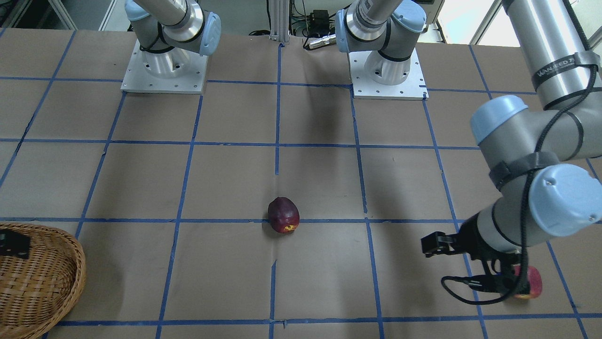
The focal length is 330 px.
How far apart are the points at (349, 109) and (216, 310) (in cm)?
69.1
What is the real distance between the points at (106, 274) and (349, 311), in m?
0.573
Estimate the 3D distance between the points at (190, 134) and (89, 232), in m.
0.364
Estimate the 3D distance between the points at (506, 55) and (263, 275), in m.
1.170
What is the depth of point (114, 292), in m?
0.748
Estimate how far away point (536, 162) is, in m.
0.401
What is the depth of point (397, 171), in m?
0.943
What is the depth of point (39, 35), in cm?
115.4
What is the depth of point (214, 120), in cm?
100.4
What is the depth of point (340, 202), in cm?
88.8
